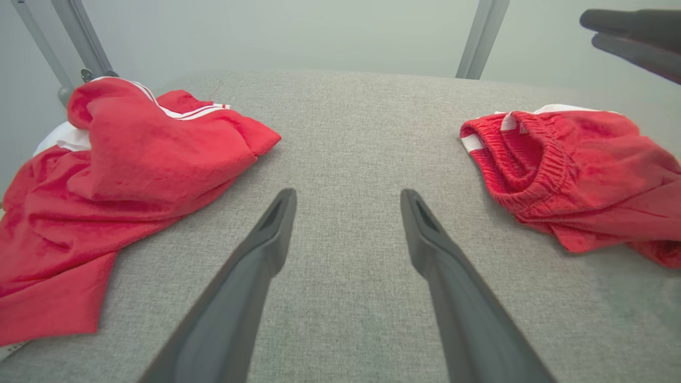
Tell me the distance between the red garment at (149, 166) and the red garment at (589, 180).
28.3 centimeters

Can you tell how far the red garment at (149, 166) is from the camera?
15.0 centimeters

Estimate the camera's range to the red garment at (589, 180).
17.0 centimeters

